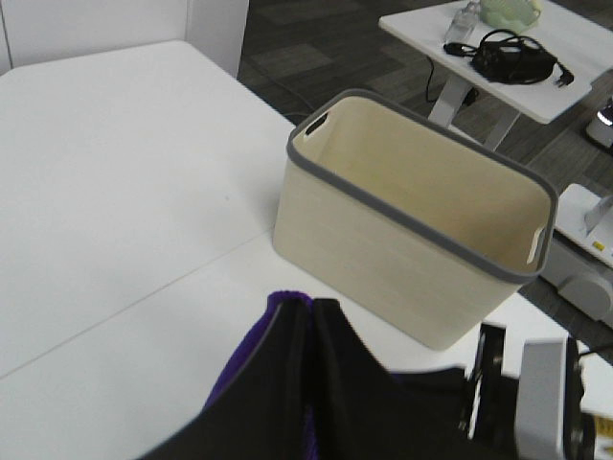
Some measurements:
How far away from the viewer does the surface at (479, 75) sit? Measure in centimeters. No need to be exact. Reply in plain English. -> The camera is separated from the surface at (479, 75) by 142 cm.
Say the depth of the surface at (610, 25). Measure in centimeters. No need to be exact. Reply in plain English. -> The range from the camera to the surface at (610, 25) is 446 cm.
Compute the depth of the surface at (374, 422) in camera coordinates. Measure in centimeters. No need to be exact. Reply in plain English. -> In camera coordinates, the surface at (374, 422) has a depth of 7 cm.
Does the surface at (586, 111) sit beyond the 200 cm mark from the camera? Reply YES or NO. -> YES
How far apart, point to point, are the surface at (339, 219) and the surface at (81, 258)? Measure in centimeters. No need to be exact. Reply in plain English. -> From the surface at (339, 219) to the surface at (81, 258) it is 37 cm.
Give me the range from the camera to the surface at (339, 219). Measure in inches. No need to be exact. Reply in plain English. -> From the lens, the surface at (339, 219) is about 25 in away.
